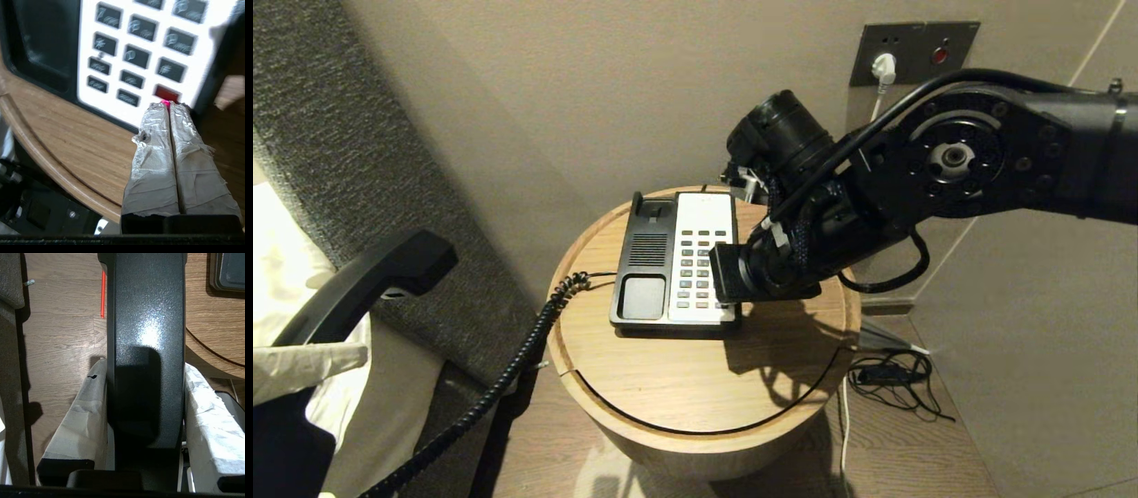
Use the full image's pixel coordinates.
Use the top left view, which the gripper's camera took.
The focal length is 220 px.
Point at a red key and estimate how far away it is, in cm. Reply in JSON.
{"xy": [166, 92], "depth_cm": 11.6}
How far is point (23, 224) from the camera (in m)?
0.48
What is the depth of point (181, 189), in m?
0.07
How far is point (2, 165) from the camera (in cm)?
46.9
